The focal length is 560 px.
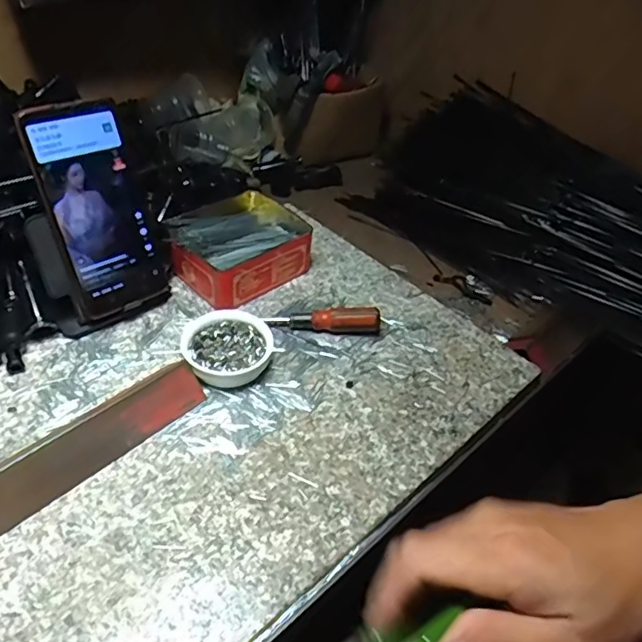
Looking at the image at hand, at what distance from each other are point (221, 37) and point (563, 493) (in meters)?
0.772

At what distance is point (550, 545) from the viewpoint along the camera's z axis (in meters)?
0.235

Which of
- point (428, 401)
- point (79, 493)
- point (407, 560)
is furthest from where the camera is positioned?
point (428, 401)

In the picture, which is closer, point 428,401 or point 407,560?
point 407,560

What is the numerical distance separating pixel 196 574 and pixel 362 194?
55.8cm

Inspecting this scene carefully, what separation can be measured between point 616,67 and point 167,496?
0.617 meters

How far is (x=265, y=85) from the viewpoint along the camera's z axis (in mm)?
753

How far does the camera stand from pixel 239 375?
44.1cm

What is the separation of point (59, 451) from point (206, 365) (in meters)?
0.124

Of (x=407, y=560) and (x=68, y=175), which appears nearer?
(x=407, y=560)

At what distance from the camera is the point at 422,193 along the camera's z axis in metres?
0.716

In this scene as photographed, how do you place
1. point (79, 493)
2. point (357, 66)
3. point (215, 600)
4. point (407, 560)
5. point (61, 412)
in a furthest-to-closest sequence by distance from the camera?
point (357, 66) > point (61, 412) > point (79, 493) > point (215, 600) > point (407, 560)

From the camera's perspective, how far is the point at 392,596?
244mm

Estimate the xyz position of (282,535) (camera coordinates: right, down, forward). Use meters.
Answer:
(-0.025, 0.141, 0.368)

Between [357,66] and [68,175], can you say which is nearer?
[68,175]

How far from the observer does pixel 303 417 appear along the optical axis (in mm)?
443

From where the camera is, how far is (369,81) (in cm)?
84.1

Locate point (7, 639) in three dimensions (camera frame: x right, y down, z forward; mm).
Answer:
(-173, 175, 308)

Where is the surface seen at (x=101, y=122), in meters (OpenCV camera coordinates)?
(-0.176, -0.160, 0.450)

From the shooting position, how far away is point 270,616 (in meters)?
0.330

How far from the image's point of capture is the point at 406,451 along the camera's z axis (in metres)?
0.427

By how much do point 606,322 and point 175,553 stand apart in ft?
1.498

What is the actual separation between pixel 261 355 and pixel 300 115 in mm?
402
